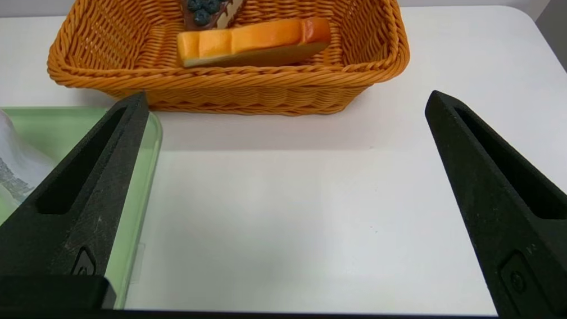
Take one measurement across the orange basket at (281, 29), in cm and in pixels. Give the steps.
Physical span: about 29.6 cm
Endpoints: (57, 35), (403, 26)
Apparent span = sqrt((403 - 57)^2 + (35 - 26)^2) = 346 px
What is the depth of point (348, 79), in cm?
27.2
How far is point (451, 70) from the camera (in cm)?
38.7
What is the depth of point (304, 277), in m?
0.269
